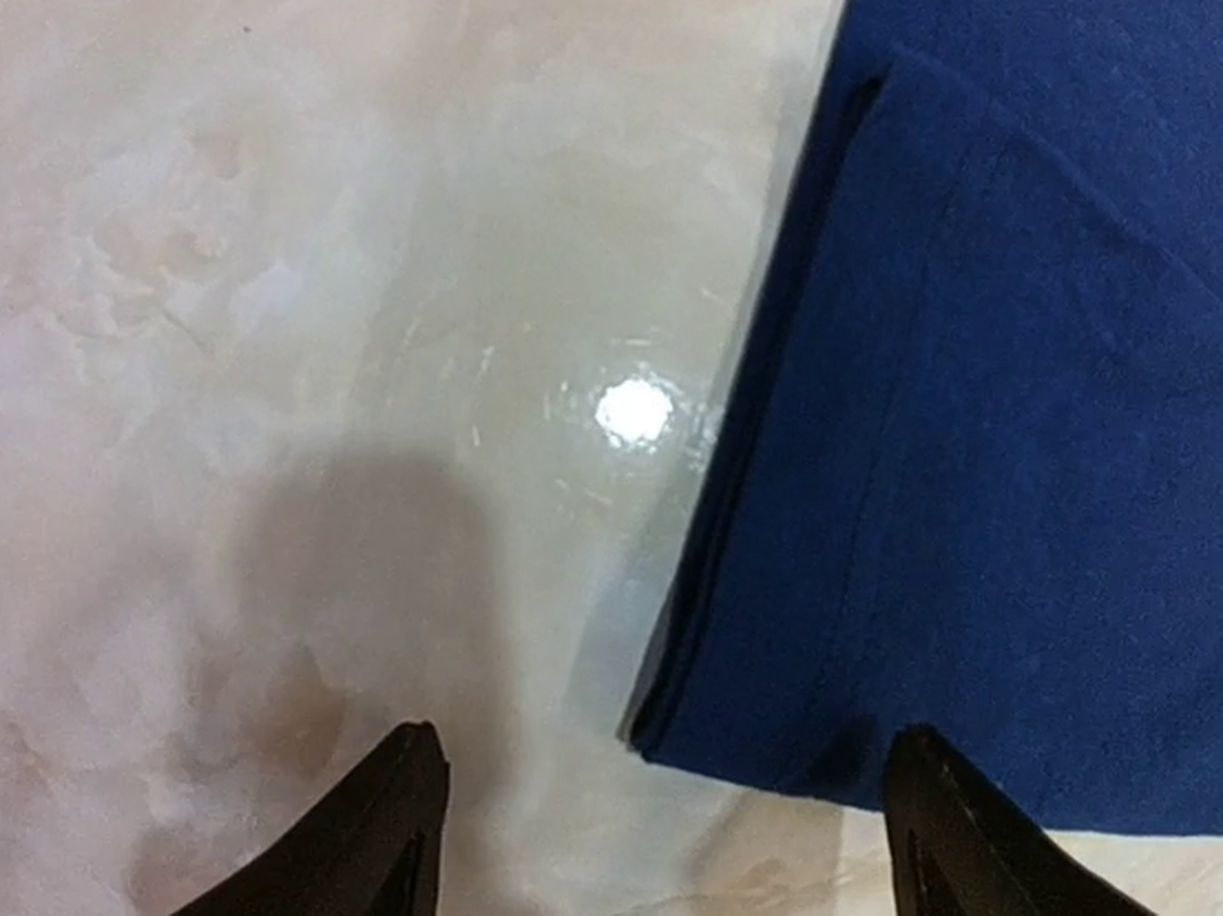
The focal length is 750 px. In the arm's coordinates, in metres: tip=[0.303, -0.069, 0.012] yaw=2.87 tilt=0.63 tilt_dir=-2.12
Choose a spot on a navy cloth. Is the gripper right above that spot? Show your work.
Navy cloth: at (1038, 496)
Spot straight below the gripper: (649, 744)
Offset right in the picture ≈ 0.070 m
Offset up in the picture ≈ 0.037 m
Picture right, in the arm's axes = (cos(yaw), sin(yaw)) = (cos(2.87), sin(2.87)) = (-0.963, 0.268)
Picture up, in the arm's axes = (-sin(yaw), cos(yaw)) = (-0.268, -0.963)
Move = offset right × picture right + offset up × picture up = 0.070 × (-0.963, 0.268) + 0.037 × (-0.268, -0.963) = (-0.077, -0.017) m
Goal = tip + move = (0.303, -0.069) + (-0.077, -0.017) = (0.226, -0.086) m
Length of the move = √((-0.077)² + (-0.017)²) = 0.079 m
Lined up (within 0.02 m)? 0.079 ≥ 0.02, so no
